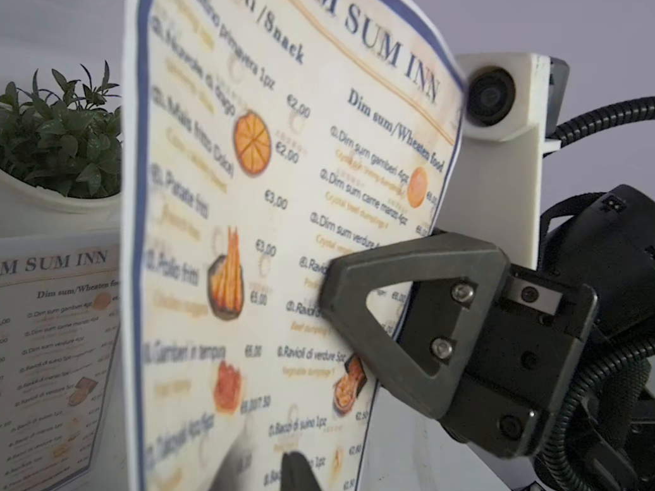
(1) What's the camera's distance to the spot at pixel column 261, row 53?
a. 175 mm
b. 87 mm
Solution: b.
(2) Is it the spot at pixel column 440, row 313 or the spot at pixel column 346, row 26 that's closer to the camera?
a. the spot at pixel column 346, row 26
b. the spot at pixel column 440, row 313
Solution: a.
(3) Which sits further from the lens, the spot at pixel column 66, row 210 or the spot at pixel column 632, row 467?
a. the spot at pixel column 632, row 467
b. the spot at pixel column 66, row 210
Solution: b.
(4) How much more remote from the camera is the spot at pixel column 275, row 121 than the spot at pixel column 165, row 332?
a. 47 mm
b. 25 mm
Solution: b.
